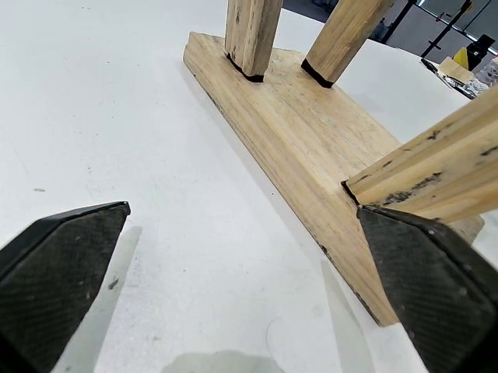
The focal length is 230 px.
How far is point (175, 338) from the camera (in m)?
0.086
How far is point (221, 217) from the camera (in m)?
0.125
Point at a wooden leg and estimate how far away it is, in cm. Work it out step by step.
Location: (441, 175)
Edges: (421, 134), (473, 215)
Span in pixels = √((473 - 421)² + (215 - 134)²) = 96 px
Actual span ≈ 4.2 cm
Depth = focal length × actual span / span in pixels = 230 × 4.2 / 96 = 10.1 cm
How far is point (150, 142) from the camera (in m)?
0.139
